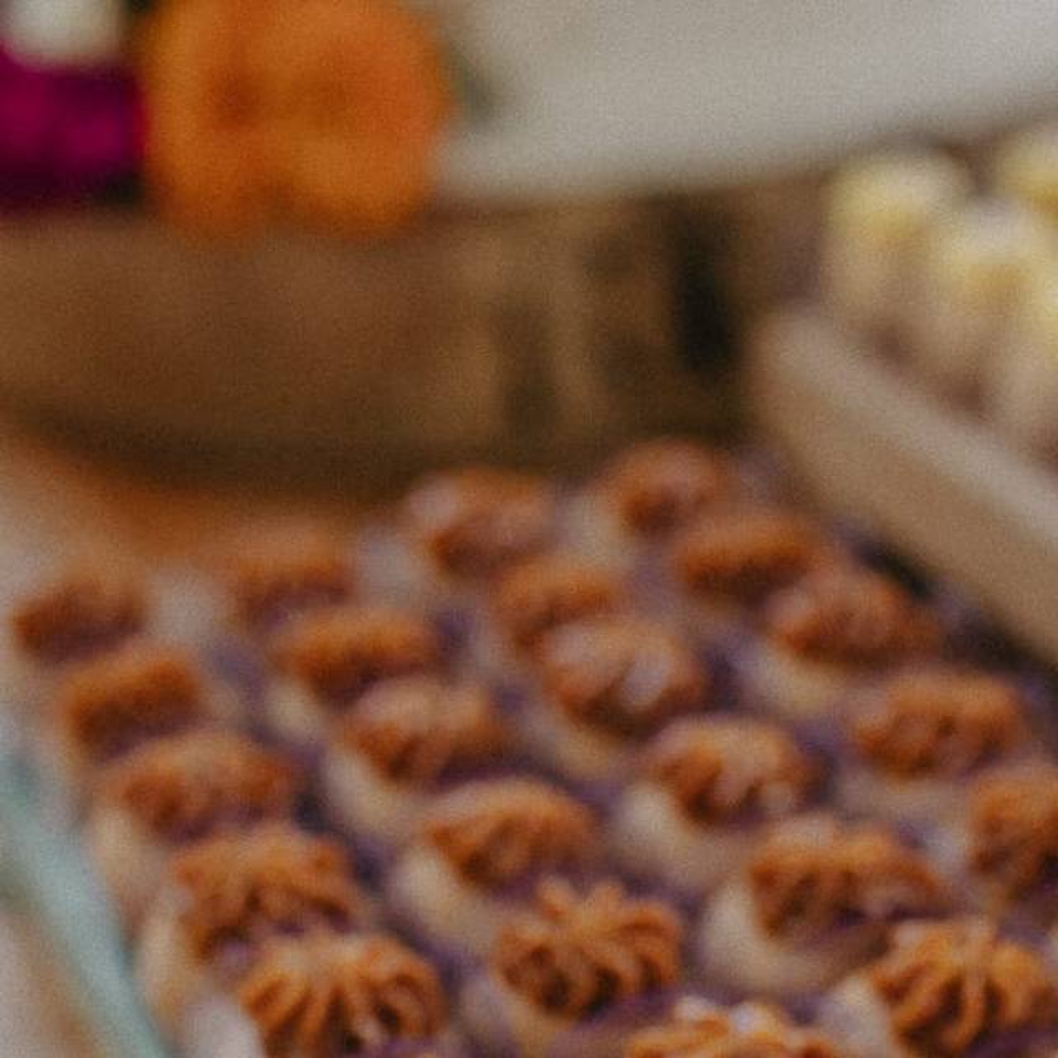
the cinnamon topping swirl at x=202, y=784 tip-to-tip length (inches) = 1.3
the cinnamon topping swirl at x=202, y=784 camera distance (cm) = 56.5
